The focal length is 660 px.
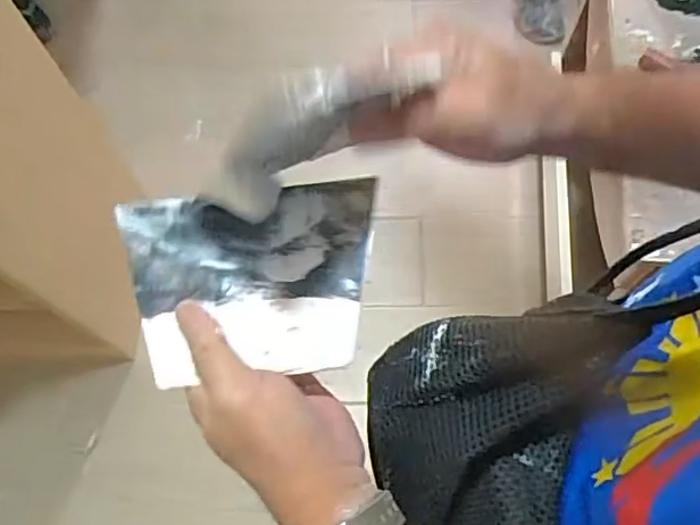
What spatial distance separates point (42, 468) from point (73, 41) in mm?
1062

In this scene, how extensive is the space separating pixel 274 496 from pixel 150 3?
173.3 centimetres

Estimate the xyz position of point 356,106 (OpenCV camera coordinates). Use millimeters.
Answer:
(3, -69, 293)

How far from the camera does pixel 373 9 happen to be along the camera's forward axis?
164.9 centimetres

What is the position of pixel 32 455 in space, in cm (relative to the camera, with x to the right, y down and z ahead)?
(-57.8, 35.1, 121.0)

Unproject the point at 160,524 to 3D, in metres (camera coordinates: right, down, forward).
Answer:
(-0.322, 0.446, 1.130)

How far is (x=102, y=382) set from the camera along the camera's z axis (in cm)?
128.9

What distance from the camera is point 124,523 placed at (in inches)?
44.38

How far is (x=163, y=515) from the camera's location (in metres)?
1.132

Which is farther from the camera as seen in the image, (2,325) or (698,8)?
(2,325)

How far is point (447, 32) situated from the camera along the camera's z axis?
1.665m

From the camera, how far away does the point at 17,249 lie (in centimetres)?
84.3

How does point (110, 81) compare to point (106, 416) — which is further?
point (110, 81)

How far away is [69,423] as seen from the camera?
49.27 inches

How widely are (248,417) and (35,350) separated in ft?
3.659

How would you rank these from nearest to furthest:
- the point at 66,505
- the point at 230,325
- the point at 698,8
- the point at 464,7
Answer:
the point at 230,325
the point at 698,8
the point at 66,505
the point at 464,7

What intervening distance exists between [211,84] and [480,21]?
2.355ft

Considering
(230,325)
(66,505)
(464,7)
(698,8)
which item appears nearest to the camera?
(230,325)

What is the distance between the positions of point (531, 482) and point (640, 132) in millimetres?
187

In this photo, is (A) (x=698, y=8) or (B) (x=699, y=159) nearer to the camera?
(B) (x=699, y=159)

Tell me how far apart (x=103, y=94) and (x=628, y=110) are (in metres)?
1.614

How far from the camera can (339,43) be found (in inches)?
69.98

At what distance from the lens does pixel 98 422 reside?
1232 millimetres
